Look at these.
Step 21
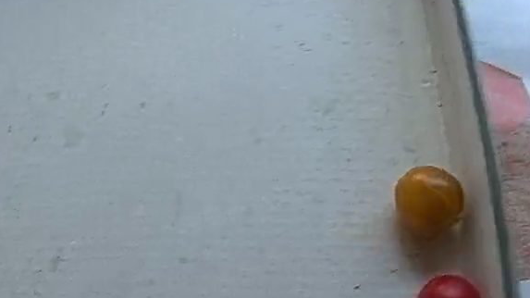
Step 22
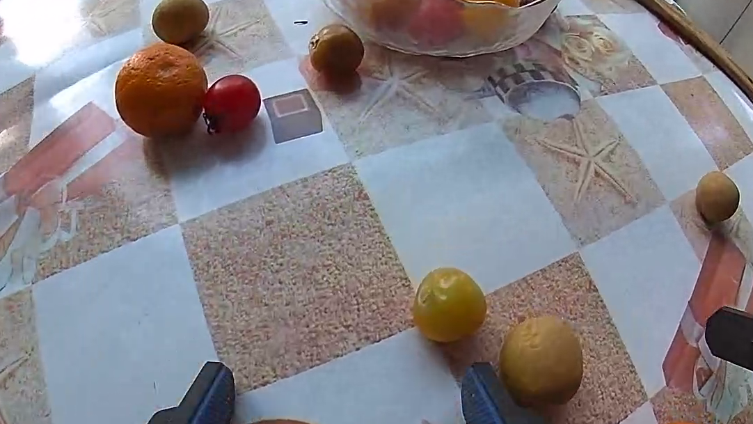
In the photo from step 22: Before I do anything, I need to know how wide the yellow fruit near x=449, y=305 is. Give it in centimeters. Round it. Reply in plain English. In reality, the yellow fruit near x=449, y=305 is 2cm wide.
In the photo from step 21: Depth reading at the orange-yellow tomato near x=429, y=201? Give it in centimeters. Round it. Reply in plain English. The orange-yellow tomato near x=429, y=201 sits 17cm from the camera.
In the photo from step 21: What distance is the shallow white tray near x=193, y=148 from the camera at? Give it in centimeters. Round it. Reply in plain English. The depth at the shallow white tray near x=193, y=148 is 19cm.
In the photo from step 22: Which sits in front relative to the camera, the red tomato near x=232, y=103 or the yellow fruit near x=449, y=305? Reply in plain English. Out of the red tomato near x=232, y=103 and the yellow fruit near x=449, y=305, closest to the camera is the yellow fruit.
